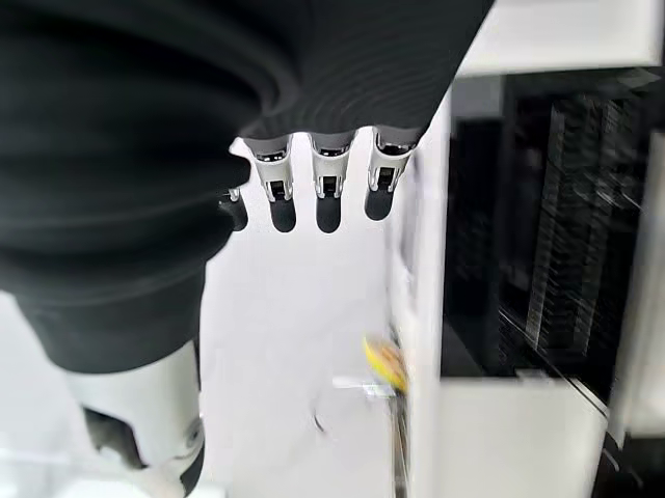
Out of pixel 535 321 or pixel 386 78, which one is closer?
pixel 386 78

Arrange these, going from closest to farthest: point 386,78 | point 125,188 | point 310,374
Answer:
point 125,188 → point 386,78 → point 310,374

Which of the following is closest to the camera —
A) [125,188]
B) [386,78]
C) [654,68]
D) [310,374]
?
[125,188]

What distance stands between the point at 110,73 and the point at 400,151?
103 mm

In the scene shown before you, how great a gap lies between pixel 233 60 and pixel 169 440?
0.218 ft

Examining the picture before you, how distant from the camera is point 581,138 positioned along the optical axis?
54.3 cm

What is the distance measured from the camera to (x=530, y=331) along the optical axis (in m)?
0.654

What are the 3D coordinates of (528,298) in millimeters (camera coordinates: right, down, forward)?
(408, 65, 636)

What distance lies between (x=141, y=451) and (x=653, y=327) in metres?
0.855

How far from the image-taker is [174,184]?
4.6 centimetres

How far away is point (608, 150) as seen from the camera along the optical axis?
1.773 feet

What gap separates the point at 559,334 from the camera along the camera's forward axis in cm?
64.6

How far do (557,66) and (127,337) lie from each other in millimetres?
700

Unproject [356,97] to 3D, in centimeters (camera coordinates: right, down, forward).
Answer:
(0.8, -3.4, 6.7)

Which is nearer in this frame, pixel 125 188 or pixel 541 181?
pixel 125 188

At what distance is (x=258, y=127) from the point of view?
0.234 feet

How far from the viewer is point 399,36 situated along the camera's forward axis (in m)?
0.057

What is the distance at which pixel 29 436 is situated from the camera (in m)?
1.002

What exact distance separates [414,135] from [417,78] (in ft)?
0.136

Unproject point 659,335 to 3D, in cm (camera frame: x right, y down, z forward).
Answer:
(63.8, 13.2, 60.5)

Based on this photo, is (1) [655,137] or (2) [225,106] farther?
(1) [655,137]

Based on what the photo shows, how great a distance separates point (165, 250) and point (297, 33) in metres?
0.039

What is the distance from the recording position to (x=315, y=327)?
1036 millimetres
